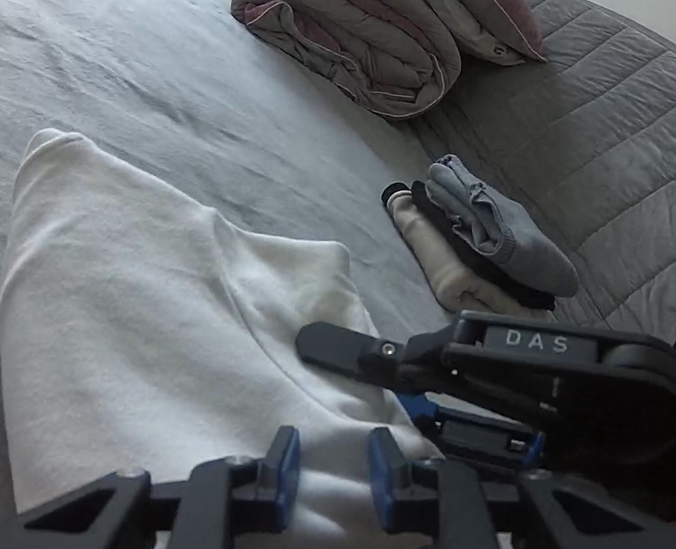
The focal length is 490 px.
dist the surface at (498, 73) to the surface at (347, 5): 17.3 inches
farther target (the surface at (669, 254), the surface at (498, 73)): the surface at (498, 73)
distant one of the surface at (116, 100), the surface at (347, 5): the surface at (347, 5)
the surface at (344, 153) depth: 25.9 inches
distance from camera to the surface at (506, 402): 6.2 inches
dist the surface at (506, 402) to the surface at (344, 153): 21.5 inches
